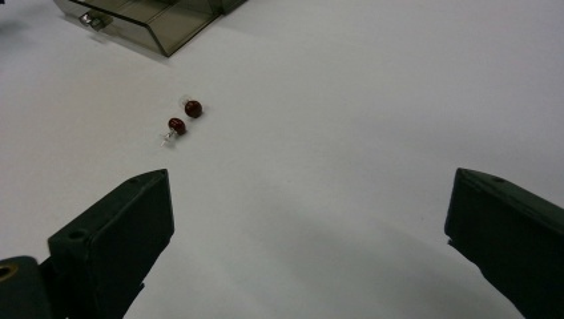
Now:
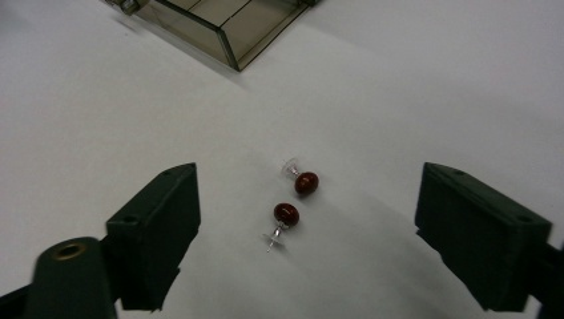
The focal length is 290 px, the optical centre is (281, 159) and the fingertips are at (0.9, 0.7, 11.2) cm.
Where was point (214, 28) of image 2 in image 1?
[142, 24]
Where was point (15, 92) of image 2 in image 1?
[12, 88]
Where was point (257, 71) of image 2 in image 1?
[181, 56]
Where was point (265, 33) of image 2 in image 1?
[188, 33]
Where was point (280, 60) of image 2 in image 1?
[198, 49]
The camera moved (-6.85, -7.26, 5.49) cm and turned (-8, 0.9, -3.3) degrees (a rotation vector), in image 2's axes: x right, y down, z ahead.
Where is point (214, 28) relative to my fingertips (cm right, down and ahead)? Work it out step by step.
Match in image 1: (142, 24)
Lens distortion: small
With the camera's turn undone = (142, 24) rotated by (8, -0.9, 3.3) degrees = (134, -39)
Disparity in x = 134 - 214 = -80 px
Pixels from centre = 134 - 281 = -147 px
Depth = (focal length * move right - pixels from centre * move ahead) / disparity = (290 * (-6.85) - (-147) * 5.49) / (-80) = (-1986.5 - (-807.03)) / (-80) = -1179.47 / (-80) = 14.7 cm
Right of the camera = (x - centre x) * depth / focal length = (214 - 281) * 14.7 / 290 = -3.4 cm
Down from the camera = (y - centre y) * depth / focal length = (28 - 159) * 14.7 / 290 = -6.6 cm
Offset = (right, down, depth) - fingertips = (-3.4, -6.6, 14.7) - (0.9, 0.7, 11.2) = (-4.3, -7.3, 3.5) cm
Is that point where the fingertips would close? no
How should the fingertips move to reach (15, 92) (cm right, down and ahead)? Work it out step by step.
Match in image 1: (12, 88)
Lens distortion: small
With the camera's turn undone = (12, 88) rotated by (8, -0.9, 3.3) degrees = (-4, 25)
Disparity in y = 25 - 92 = -67 px
Pixels from centre = 25 - 159 = -134 px
Depth = (focal length * move down - pixels from centre * move ahead) / disparity = (290 * (-7.26) - (-134) * 5.49) / (-67) = (-2105.4 - (-735.66)) / (-67) = -1369.74 / (-67) = 20.4 cm
Right of the camera ~ -18.9 cm
Down from the camera ~ -4.8 cm
Offset = (right, down, depth) - fingertips = (-18.9, -4.8, 20.4) - (0.9, 0.7, 11.2) = (-19.8, -5.5, 9.2) cm
Is that point where the fingertips would close? no
